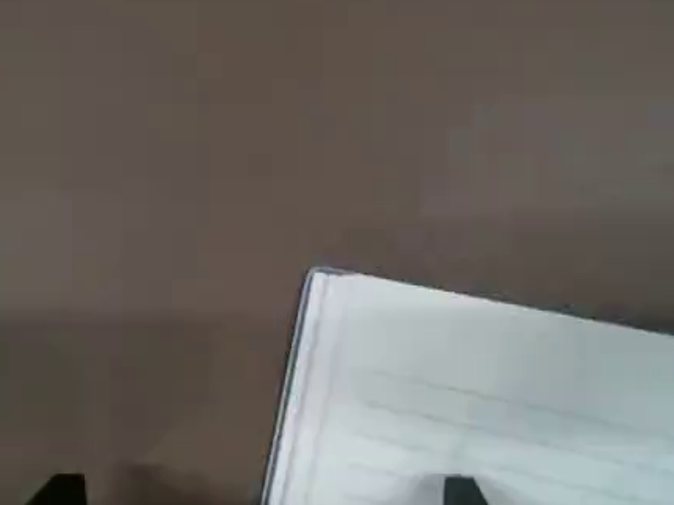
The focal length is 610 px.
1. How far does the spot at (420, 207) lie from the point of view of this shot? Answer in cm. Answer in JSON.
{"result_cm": 16.3}
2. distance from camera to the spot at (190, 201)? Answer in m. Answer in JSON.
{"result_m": 0.160}
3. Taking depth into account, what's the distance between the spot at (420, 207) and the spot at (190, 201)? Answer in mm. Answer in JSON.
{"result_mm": 61}
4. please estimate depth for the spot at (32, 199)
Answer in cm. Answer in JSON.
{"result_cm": 15.7}
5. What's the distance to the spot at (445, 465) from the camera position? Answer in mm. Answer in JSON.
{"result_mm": 154}
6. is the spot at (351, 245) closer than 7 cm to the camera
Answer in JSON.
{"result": false}
